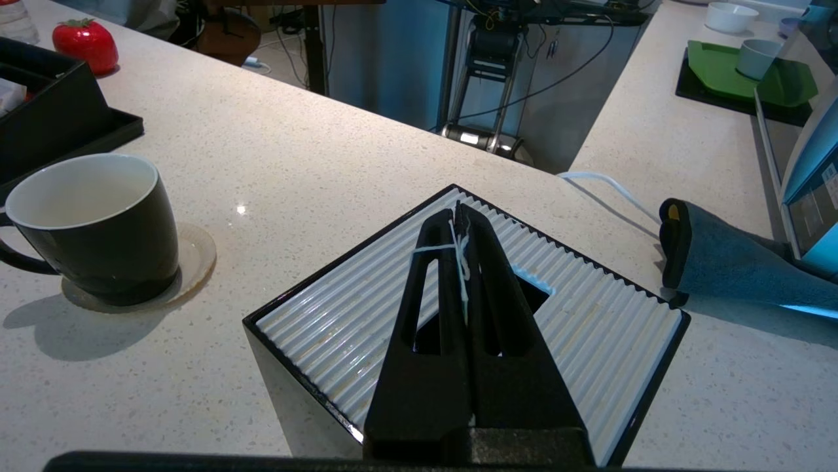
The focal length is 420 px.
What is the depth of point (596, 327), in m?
0.171
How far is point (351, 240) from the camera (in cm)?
40.9
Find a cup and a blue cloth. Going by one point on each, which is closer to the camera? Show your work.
Cup: pixel (91, 229), depth ≈ 27.2 cm
Blue cloth: pixel (726, 261), depth ≈ 37.1 cm
Compare the depths: 27.2 < 37.1
Closer to the camera: cup
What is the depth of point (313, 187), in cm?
46.8
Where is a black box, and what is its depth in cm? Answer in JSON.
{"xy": [328, 320], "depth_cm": 16.1}
